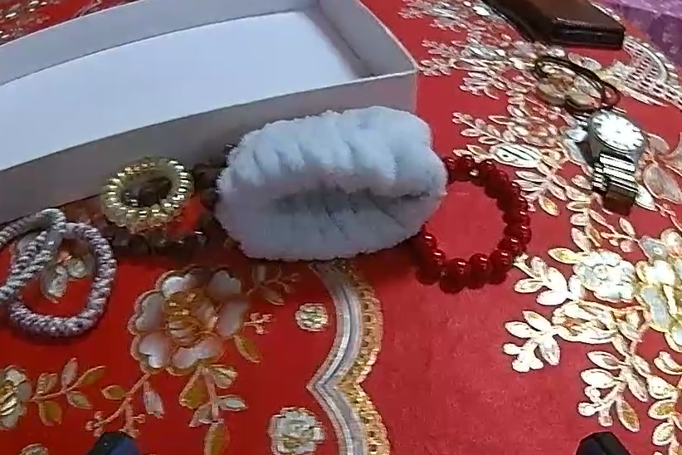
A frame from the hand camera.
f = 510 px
1. hey which is further back, the dark brown wallet or the white tray
dark brown wallet
2. teleop here, will the pale blue fluffy scrunchie fit between the pads at 0.1 m open?
Yep.
3. How far do you reckon the pale blue fluffy scrunchie @ <353, 183> is from the white tray @ <21, 129>? I need it in m.
0.249
4. What is the real-world size of the pale blue fluffy scrunchie at its longest? I need it in m.
0.079
5. Estimate the distance between the camera and the pale blue fluffy scrunchie. I need it in m.
0.169
